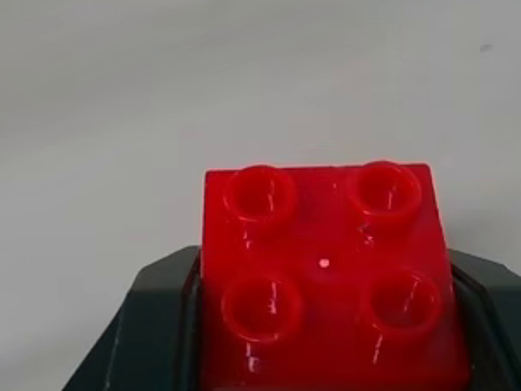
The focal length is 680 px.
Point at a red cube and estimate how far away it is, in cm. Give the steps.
Location: (329, 307)
Opposite edges: (206, 319), (456, 312)
Size in the image = √((456 - 206)² + (319 - 312)²) = 250 px
Real size ≈ 2.9 cm
Depth = focal length · real size / size in the image = 680 · 2.9 / 250 = 7.9 cm
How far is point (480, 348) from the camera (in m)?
0.07
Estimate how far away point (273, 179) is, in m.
0.08
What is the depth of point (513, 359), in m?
0.07
